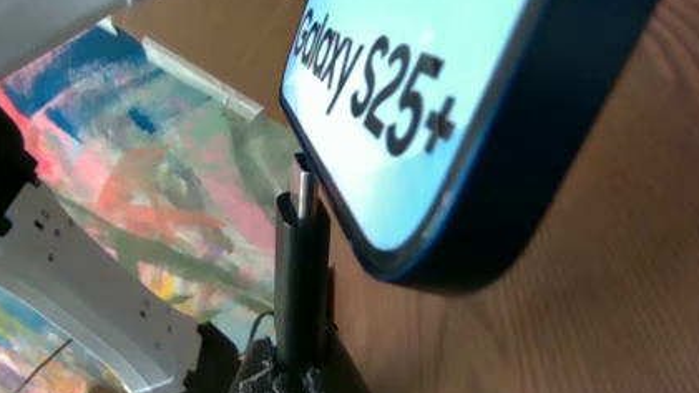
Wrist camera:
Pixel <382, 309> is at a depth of 53.6 centimeters.
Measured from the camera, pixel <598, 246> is 37.5 centimeters away.
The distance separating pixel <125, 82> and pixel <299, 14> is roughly 33.3 centimeters.
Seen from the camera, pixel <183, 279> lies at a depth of 120.3 centimeters.
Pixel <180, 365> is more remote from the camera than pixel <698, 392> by 13.1 centimeters.
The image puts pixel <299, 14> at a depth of 80.7 centimeters.
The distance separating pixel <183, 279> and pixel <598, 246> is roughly 100.2 centimeters.
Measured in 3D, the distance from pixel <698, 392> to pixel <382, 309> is 28.3 centimeters.
